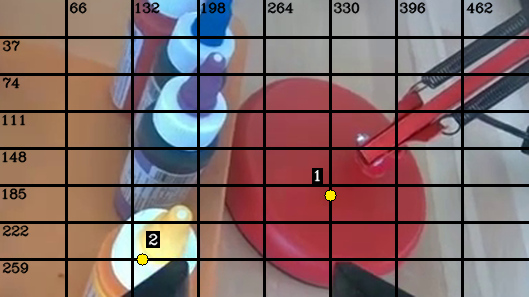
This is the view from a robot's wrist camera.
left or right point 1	right
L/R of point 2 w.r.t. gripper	left
